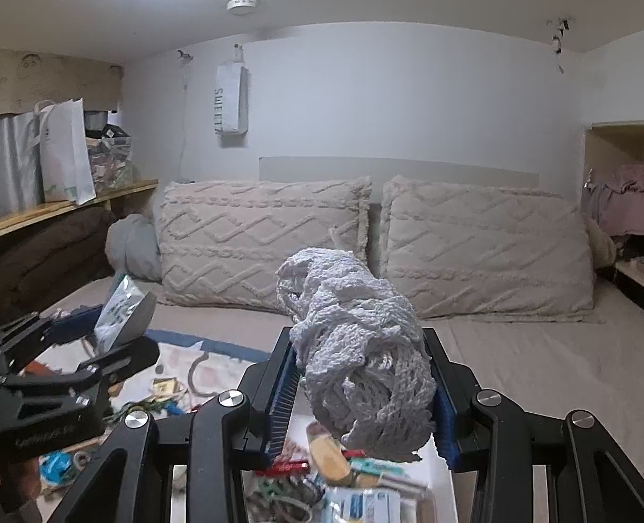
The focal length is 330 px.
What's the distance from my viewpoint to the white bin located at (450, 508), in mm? around 287 mm
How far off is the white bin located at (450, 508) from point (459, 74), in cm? around 132.9 cm
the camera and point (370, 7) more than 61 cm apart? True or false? true
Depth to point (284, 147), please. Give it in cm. around 127.1 cm
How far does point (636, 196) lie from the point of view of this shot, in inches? around 27.0 in
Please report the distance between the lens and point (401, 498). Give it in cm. around 33.0 cm
